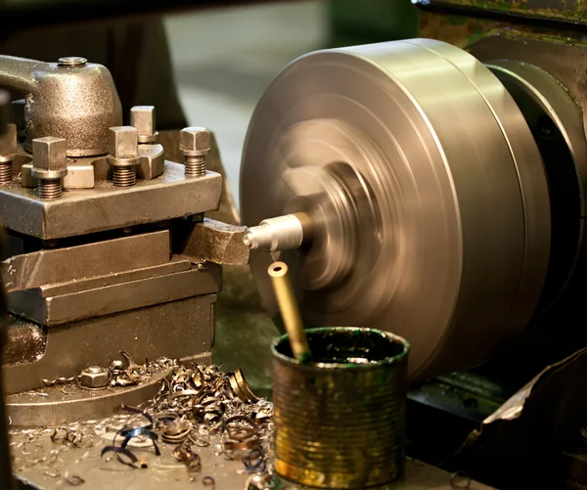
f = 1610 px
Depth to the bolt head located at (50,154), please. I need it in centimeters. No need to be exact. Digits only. 93
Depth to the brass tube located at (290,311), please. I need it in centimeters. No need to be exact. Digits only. 85
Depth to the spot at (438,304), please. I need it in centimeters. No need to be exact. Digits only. 99
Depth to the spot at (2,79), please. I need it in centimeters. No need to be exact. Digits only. 99
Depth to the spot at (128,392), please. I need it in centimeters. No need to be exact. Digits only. 94
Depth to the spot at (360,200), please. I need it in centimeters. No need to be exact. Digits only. 102
